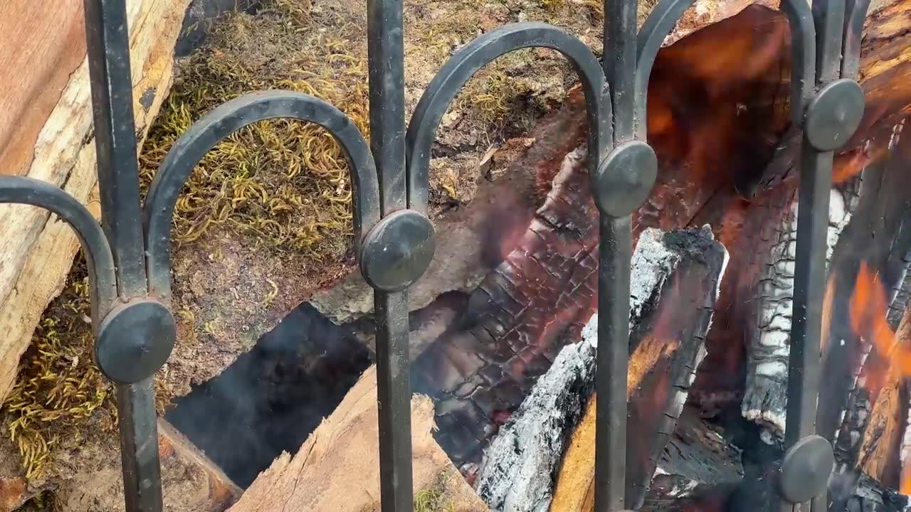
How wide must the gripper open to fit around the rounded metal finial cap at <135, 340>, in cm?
Approx. 4.2 centimeters
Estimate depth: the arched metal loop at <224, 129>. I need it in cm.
Approx. 59.4 centimeters
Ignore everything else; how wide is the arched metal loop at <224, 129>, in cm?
Approx. 10.5 centimeters
